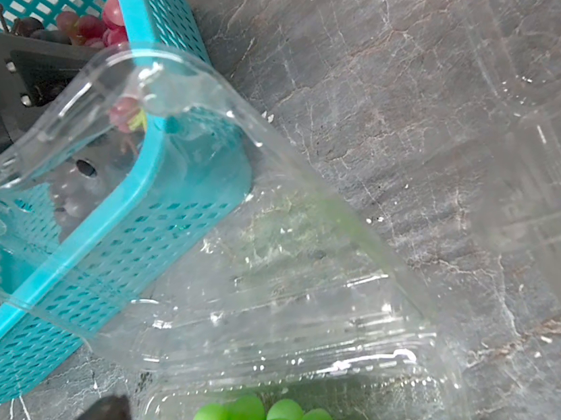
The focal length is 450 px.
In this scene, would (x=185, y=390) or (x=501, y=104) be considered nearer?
(x=501, y=104)

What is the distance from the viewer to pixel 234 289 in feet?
1.015

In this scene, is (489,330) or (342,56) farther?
(342,56)

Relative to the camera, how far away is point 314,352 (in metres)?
0.264

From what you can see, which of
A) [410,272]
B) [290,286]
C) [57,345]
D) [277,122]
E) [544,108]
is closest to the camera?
[544,108]

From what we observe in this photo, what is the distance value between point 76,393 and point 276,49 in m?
0.288

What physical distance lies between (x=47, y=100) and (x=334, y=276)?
0.625ft

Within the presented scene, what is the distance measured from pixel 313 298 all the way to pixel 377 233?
0.053 meters

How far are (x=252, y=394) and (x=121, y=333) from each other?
0.433ft

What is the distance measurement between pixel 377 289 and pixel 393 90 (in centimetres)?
10.6

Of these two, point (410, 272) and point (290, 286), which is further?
point (290, 286)

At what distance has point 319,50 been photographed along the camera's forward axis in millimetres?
295

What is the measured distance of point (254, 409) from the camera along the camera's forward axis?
10.27 inches

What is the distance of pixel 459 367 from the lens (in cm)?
21.1

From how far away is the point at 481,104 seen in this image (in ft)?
0.721

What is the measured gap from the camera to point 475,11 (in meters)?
0.228

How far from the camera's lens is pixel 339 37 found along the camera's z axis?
28.5cm

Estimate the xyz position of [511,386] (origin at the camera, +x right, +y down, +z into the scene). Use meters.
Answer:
(0.103, 0.073, 0.195)

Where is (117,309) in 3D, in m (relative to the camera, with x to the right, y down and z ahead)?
(-0.109, 0.063, 0.349)

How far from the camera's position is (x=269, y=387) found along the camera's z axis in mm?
280

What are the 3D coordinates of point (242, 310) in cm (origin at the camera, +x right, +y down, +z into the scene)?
(-2.1, 5.8, 30.2)

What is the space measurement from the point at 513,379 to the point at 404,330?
5.6cm

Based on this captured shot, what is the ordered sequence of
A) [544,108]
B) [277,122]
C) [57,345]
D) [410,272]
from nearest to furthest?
1. [544,108]
2. [410,272]
3. [277,122]
4. [57,345]
